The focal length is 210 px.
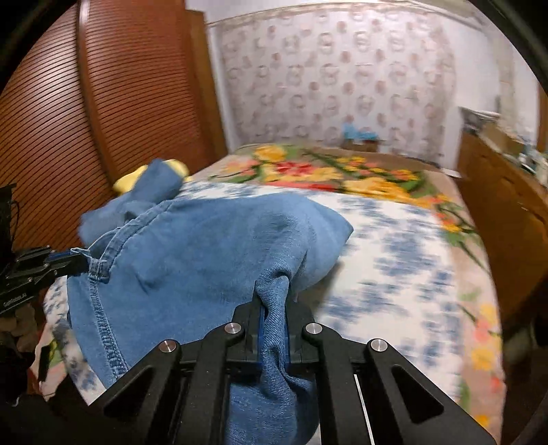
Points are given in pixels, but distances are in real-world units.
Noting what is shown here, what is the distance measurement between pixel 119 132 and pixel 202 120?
0.57m

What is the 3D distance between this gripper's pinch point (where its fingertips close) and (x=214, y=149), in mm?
1364

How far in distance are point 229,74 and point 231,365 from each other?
2.31 m

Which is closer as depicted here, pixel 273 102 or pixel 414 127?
pixel 414 127

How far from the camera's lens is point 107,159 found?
26.40 inches

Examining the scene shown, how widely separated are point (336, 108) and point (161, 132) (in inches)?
54.52

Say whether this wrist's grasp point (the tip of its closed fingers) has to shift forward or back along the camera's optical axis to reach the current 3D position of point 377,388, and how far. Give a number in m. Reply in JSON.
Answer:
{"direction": "back", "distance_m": 0.078}

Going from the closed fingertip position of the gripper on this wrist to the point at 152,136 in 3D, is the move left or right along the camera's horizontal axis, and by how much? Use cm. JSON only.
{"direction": "left", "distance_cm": 58.9}

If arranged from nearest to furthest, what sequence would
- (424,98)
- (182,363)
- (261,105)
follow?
(182,363), (424,98), (261,105)

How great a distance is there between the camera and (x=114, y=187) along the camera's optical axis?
2.430ft

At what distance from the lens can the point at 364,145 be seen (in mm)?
1632

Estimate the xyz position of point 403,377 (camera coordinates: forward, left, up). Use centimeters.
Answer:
(5.2, -4.5, -4.9)

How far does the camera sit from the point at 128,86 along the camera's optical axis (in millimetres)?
631

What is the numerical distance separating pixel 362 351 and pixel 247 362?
0.146 ft

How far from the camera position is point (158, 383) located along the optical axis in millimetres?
50

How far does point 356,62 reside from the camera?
1.19 meters

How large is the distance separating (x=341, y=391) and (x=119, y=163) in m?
1.04

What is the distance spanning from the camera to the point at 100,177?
68.3 centimetres

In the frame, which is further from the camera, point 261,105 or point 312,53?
point 261,105

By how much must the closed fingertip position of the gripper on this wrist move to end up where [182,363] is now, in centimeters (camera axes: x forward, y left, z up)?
(-6.6, 3.4, -1.0)

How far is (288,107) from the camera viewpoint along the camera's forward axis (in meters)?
1.70

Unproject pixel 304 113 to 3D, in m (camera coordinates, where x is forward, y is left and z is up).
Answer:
(1.687, -0.282, 1.079)

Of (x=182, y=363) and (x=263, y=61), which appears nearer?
(x=182, y=363)

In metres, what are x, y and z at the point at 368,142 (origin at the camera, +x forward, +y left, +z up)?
(1.602, -0.818, 0.800)

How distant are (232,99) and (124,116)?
1462mm

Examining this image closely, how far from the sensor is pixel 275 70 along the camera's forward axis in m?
1.50

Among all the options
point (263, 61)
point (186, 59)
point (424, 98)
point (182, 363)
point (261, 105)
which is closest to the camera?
point (182, 363)
